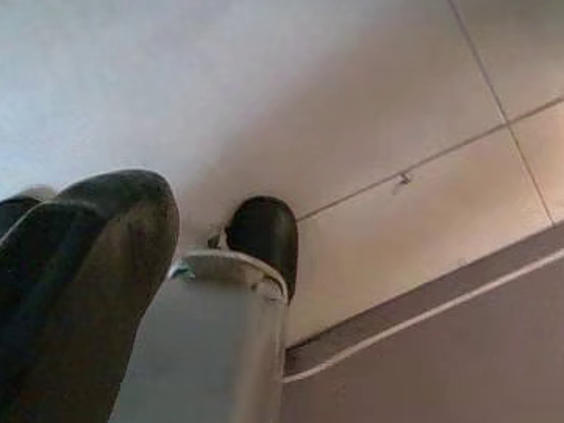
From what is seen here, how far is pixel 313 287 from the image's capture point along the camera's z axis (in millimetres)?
658

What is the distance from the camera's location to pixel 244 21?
616mm

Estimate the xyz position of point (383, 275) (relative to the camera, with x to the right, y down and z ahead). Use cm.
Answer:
(10.4, 6.5, 65.1)

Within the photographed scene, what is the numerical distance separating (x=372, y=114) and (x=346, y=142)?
3.9 centimetres

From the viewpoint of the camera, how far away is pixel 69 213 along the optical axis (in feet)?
0.256

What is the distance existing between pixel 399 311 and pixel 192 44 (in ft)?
1.118

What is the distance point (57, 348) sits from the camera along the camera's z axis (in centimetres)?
6.8

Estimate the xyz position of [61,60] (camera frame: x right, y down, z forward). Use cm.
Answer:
(-22.0, -15.2, 63.6)

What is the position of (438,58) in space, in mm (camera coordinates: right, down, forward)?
(156, -153, 612)

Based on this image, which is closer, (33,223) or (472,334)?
(33,223)

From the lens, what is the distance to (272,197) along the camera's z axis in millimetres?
645

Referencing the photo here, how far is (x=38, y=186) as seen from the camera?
660 mm

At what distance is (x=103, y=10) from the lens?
624mm

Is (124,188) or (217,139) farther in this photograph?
(217,139)

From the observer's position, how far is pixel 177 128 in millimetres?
639

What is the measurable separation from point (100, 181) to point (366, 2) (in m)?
0.563

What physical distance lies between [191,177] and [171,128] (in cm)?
5.3

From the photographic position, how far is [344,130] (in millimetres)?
629

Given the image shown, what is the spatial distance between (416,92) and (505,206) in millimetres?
147

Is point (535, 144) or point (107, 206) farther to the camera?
point (535, 144)

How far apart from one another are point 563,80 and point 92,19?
1.557 ft
